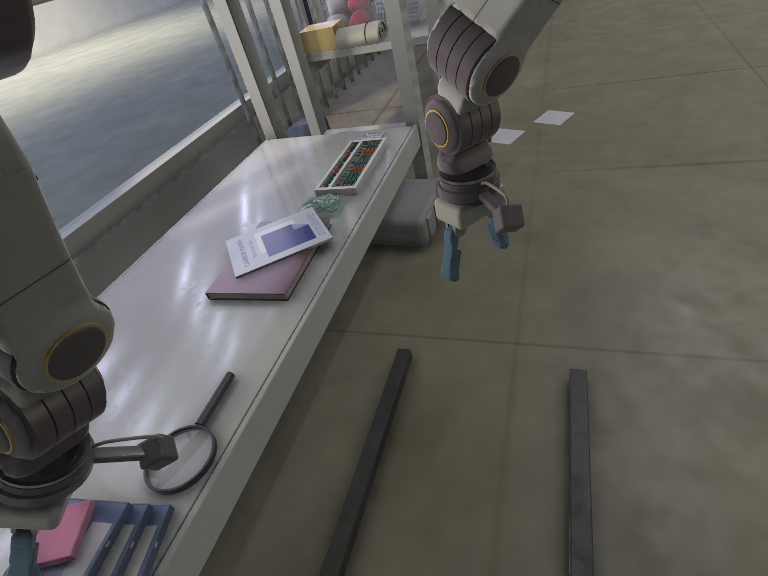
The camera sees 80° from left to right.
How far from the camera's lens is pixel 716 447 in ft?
1.90

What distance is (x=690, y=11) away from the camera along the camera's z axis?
6.377ft

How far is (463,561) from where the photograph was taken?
0.54 m

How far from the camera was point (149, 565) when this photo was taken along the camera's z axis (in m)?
0.42

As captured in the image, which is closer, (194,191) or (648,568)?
(648,568)

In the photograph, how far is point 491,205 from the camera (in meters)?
0.47

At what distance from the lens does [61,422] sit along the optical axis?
305mm

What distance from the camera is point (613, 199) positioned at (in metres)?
1.03

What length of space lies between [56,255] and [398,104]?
1753 millimetres

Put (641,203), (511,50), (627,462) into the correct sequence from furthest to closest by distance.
(641,203) → (627,462) → (511,50)

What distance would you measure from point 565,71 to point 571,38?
43.3 cm

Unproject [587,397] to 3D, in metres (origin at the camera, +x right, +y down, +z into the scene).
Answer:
(0.287, 0.154, 0.645)

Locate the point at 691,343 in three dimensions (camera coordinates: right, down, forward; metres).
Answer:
(0.472, 0.085, 0.702)

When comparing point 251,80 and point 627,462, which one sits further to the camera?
point 251,80

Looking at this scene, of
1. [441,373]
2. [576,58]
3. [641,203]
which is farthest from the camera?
[576,58]

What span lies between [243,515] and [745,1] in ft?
8.49

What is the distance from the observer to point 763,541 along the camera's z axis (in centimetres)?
49.5

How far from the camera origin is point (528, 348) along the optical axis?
760 millimetres

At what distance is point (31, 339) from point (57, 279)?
0.123 ft

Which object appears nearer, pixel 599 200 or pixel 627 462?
pixel 627 462

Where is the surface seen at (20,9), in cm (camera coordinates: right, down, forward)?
(-11.5, -8.8, 14.5)

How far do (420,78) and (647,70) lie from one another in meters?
0.89

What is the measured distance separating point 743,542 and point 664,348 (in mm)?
280
